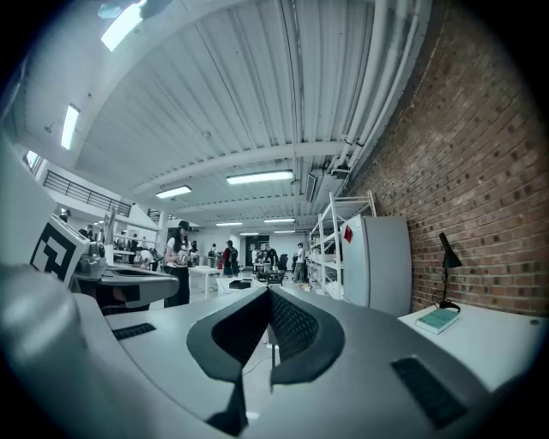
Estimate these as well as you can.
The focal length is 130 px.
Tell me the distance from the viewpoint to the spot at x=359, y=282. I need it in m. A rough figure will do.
0.96
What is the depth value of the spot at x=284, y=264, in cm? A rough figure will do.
421
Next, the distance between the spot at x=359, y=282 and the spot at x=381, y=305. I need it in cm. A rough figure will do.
29
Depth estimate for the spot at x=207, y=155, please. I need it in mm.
2051
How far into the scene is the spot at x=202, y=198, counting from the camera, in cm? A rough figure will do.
369
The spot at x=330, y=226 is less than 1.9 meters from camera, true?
Nope.
